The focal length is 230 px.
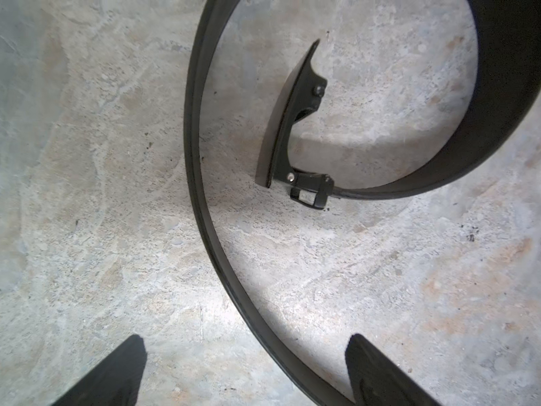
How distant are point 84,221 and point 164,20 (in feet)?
0.405

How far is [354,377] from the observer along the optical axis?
0.287 feet

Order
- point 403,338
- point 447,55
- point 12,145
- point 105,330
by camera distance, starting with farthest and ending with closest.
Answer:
point 403,338 → point 447,55 → point 105,330 → point 12,145

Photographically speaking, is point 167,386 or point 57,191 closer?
point 57,191

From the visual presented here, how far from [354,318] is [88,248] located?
19.2cm

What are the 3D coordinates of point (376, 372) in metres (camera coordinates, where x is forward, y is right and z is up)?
(0.073, 0.033, -0.050)

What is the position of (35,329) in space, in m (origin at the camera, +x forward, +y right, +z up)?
(0.133, -0.158, -0.079)

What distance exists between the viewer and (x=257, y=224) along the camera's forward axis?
0.153 metres

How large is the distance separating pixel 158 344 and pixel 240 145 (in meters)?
0.141

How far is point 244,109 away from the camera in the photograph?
0.143 meters

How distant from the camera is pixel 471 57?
0.166 meters

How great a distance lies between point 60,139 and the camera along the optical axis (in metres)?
0.125

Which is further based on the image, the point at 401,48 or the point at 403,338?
the point at 403,338

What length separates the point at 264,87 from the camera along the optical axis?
0.144m

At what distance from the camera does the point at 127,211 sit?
0.137 m

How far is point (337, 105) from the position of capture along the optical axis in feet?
0.505

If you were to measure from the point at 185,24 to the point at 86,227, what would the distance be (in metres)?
0.130
